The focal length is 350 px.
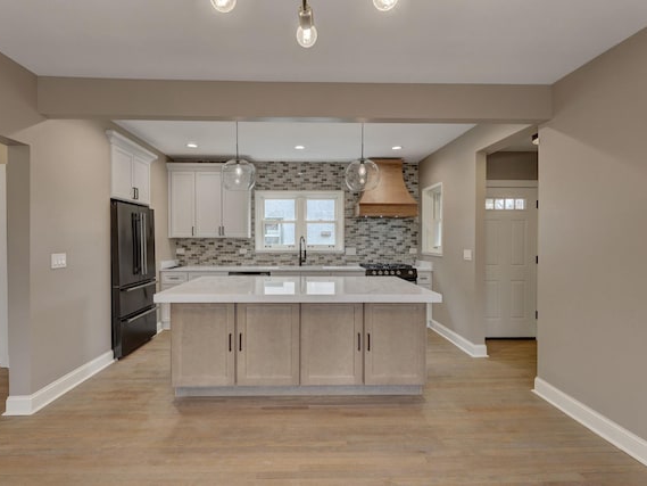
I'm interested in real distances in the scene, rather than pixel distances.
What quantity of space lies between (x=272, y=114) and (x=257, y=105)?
0.47 ft

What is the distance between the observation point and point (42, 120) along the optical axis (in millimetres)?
2810

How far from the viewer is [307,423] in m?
2.60

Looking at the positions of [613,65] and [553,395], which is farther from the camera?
[553,395]

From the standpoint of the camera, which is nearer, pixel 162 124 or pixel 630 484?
pixel 630 484

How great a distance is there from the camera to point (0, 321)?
3.63 metres

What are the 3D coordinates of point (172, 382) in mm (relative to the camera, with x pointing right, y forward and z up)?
(-1284, 2901, -1184)

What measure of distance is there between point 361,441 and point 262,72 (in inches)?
112

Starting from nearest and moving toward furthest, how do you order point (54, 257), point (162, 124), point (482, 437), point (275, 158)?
point (482, 437), point (54, 257), point (162, 124), point (275, 158)

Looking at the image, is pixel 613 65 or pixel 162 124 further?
pixel 162 124

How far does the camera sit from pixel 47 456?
216 cm

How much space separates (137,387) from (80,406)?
47cm

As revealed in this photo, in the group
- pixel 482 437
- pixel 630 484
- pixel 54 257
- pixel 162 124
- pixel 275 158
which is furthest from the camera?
pixel 275 158

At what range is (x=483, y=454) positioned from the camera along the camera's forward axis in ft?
7.50

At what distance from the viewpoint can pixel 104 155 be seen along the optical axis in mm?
3733

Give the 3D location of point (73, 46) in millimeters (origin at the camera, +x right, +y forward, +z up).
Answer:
(-1729, 2339, 1358)

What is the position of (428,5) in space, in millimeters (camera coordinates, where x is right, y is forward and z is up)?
(589, 1994, 1344)

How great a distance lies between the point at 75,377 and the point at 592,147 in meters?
4.78

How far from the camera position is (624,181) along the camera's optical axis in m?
2.39

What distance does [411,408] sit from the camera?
2879 mm

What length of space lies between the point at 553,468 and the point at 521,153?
392cm

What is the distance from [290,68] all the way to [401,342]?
7.93 feet

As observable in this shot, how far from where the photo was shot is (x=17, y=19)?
206 cm
